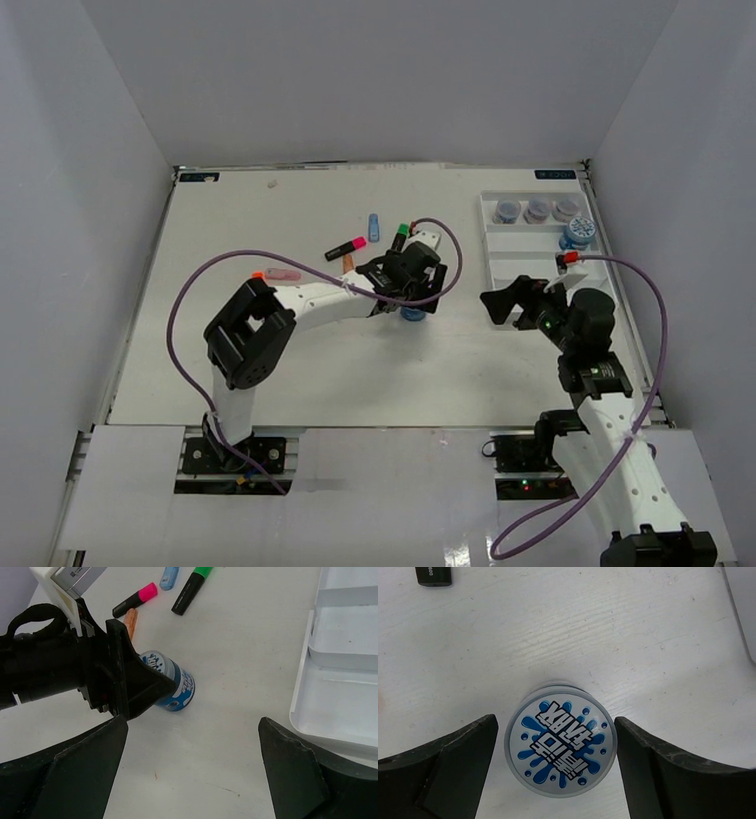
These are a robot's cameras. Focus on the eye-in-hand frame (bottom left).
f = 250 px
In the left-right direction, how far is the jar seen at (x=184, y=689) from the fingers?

Left: 1.9 cm.

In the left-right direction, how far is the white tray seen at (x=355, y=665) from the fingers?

Right: 16.4 cm.

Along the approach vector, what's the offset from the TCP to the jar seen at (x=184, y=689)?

~13.5 cm.

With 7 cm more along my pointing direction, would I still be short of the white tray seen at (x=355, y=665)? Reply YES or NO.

YES.

